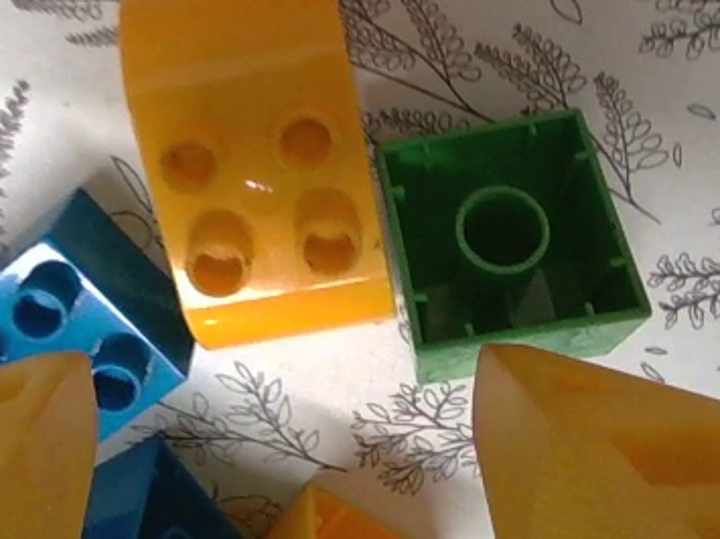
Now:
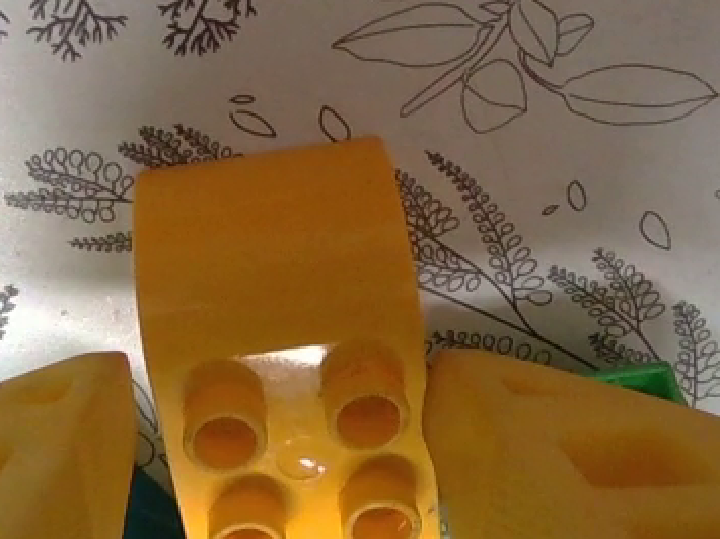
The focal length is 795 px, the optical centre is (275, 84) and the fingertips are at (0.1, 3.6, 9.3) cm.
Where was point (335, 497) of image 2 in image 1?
[286, 221]
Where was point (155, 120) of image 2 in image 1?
out of view
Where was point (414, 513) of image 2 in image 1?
[356, 235]
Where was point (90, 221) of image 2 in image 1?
[82, 19]
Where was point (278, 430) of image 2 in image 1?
[242, 175]
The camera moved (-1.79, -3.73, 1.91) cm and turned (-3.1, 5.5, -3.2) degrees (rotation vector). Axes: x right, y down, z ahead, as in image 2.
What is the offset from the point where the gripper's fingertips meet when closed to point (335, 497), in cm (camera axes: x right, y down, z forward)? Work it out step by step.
Match in image 1: (286, 221)
Lens distortion: small
Corrected for the turn = (286, 221) rotated by (3.1, -5.5, 3.2) degrees = (203, 176)
Shift in y = 176 - 497 = -321 px
Pixels from centre = 176 - 84 = 92 px
Depth = (focal length * move down - pixels from centre * move ahead) / shift = (795 * (-3.73) - 92 * 1.91) / (-321) = (-2965.35 - 175.72) / (-321) = -3141.07 / (-321) = 9.8 cm
Right of the camera = (x - centre x) * depth / focal length = (335 - 275) * 9.8 / 795 = 0.7 cm
Down from the camera = (y - centre y) * depth / focal length = (497 - 84) * 9.8 / 795 = 5.1 cm
From the fingertips = (right, down, depth) - fingertips = (0.7, 5.1, 9.8) - (0.1, 3.6, 9.3) = (0.6, 1.5, 0.5) cm
Between the fingers? maybe
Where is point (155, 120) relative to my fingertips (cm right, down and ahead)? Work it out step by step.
Match in image 1: out of view, so can't triangulate
Estimated depth: about 10.0 cm
Right of the camera = (x - centre x) * depth / focal length = (155 - 275) * 10.0 / 795 = -1.5 cm
Down from the camera = (y - centre y) * depth / focal length = (120 - 84) * 10.0 / 795 = 0.5 cm
From the fingertips = (right, down, depth) - fingertips = (-1.5, 0.5, 10.0) - (0.1, 3.6, 9.3) = (-1.6, -3.1, 0.7) cm
Between the fingers? no
